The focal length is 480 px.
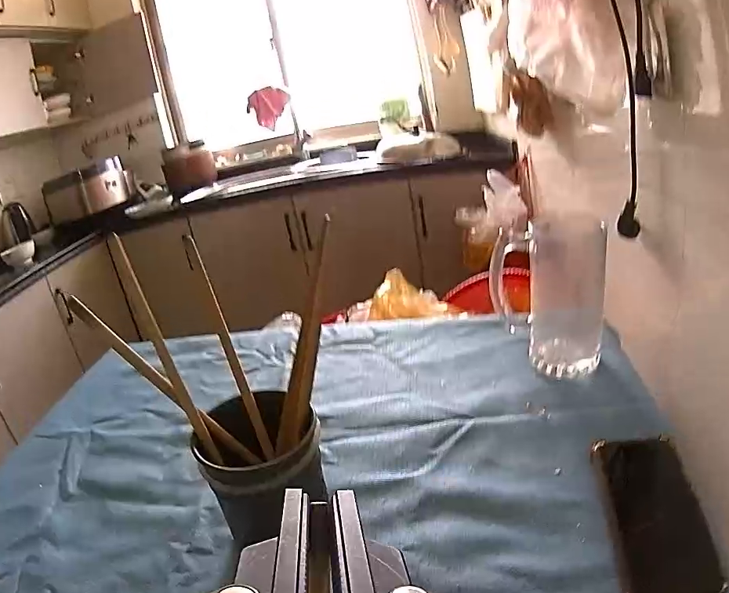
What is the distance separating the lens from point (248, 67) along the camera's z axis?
197.5cm

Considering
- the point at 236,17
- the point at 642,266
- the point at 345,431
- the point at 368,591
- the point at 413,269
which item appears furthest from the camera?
the point at 236,17

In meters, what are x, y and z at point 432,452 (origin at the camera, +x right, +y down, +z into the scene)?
(0.059, 0.130, 0.392)

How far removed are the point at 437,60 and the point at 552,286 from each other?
156.8 cm

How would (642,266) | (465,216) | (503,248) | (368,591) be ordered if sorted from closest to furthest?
(368,591), (503,248), (642,266), (465,216)

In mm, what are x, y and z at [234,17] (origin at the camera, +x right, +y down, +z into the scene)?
(-536, -1300, 1881)

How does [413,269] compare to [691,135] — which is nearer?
[691,135]

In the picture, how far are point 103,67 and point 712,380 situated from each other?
7.979ft

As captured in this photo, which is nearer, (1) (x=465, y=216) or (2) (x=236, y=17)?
(1) (x=465, y=216)

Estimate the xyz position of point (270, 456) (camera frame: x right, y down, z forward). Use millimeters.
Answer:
(-64, 109, 311)

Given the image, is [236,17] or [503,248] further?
[236,17]

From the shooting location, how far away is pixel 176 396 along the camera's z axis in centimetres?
28.4

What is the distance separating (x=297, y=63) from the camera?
1955 millimetres

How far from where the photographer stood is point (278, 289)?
64.81 inches

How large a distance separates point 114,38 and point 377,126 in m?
1.293

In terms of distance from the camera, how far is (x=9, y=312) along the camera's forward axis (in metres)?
1.100

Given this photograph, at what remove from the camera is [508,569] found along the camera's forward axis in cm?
27.2

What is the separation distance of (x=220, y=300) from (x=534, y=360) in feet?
4.497

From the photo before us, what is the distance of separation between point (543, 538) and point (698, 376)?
0.358m

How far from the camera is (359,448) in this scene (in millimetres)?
410

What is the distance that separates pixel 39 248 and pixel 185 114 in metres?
0.941

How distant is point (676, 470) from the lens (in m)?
0.308

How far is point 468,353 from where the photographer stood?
0.538 meters
